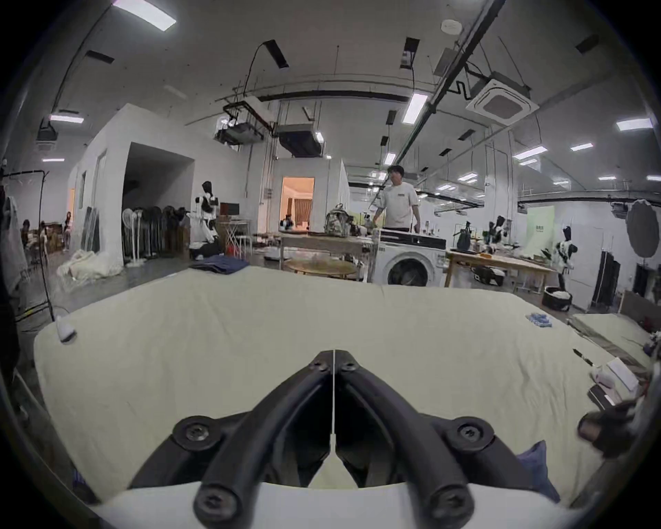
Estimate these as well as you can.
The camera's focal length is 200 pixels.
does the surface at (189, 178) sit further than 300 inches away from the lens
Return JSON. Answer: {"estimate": false}
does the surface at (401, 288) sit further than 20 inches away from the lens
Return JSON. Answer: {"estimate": true}
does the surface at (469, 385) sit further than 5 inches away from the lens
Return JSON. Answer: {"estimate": true}
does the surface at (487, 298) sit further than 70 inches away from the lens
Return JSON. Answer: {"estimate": false}
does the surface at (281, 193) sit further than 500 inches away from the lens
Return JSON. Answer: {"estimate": false}
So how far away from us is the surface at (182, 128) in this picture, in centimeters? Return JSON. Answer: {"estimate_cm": 299.4}
